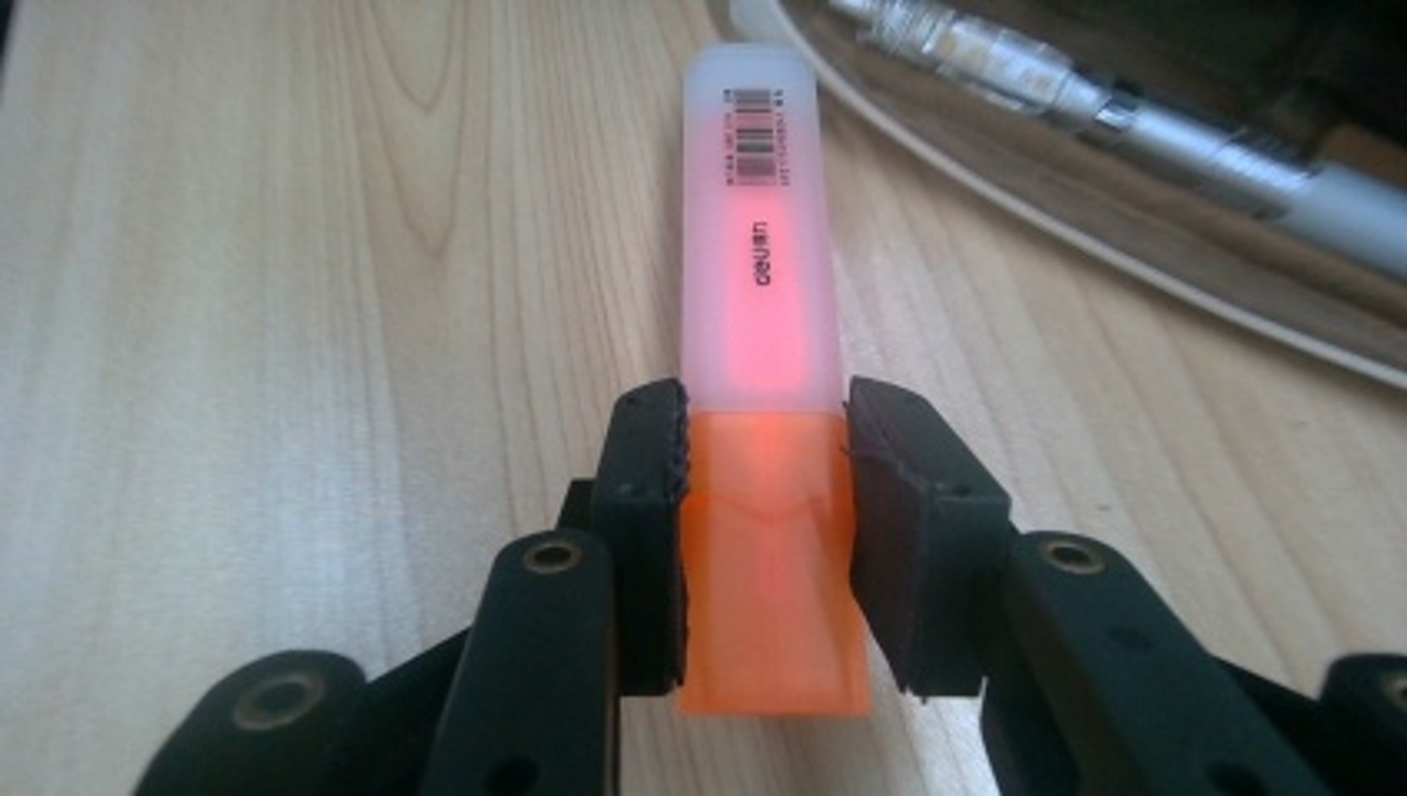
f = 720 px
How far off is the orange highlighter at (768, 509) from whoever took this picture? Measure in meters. 0.083 m
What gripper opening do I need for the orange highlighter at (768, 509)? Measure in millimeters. 20 mm
